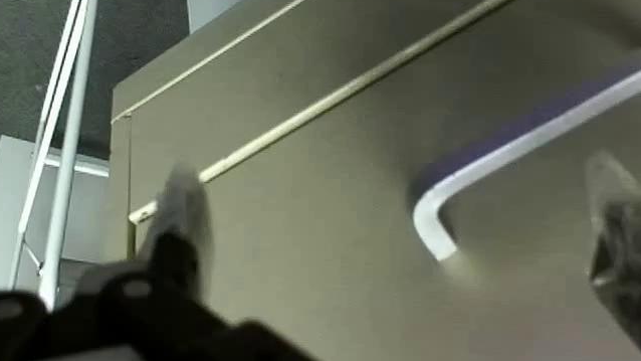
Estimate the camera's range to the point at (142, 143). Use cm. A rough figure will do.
39 cm
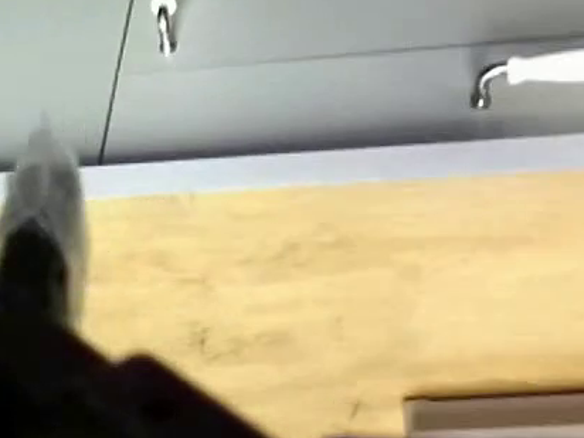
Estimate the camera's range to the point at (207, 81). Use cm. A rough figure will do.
72 cm
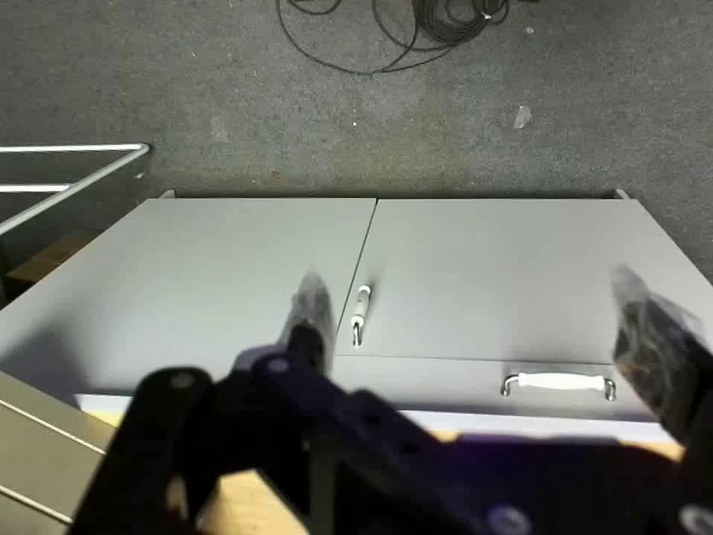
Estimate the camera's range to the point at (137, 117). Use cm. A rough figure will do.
149 cm
